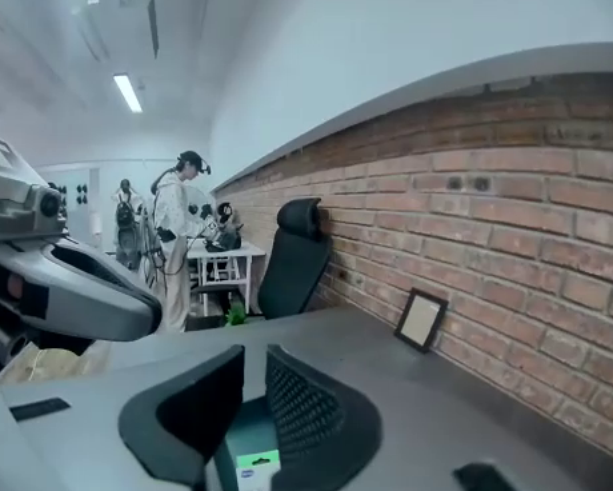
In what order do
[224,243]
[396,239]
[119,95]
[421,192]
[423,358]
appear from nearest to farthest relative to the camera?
[423,358]
[421,192]
[396,239]
[224,243]
[119,95]

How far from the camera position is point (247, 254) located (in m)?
1.57

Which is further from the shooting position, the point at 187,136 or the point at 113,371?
the point at 187,136

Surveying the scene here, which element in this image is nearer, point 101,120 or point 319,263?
point 319,263

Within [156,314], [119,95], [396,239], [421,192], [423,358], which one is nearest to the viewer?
[156,314]

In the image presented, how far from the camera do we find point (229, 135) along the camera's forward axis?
2127 mm

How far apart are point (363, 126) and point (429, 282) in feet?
1.99

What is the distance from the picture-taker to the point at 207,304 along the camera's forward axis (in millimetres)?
1476

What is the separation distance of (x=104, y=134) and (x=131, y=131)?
0.65 meters

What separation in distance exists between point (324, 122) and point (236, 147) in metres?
1.50

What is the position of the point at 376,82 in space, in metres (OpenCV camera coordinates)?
(0.226, -0.468, 0.493)

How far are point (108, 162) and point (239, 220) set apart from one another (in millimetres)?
3758

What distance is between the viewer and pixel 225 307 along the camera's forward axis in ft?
3.74

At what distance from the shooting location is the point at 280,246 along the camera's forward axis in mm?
1143

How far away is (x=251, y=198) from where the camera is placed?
197.9cm

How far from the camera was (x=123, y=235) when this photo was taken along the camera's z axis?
2.53 metres

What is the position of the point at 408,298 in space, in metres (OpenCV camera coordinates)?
(0.331, 0.165, 0.624)

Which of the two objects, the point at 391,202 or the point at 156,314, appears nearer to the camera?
the point at 156,314

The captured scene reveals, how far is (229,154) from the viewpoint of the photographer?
2.13 metres

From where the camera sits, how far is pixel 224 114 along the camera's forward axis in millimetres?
2438

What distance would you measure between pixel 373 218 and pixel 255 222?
136.9cm

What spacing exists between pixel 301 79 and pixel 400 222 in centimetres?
78.5

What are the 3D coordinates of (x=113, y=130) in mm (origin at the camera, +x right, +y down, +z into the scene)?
(-4040, -2614, 2718)
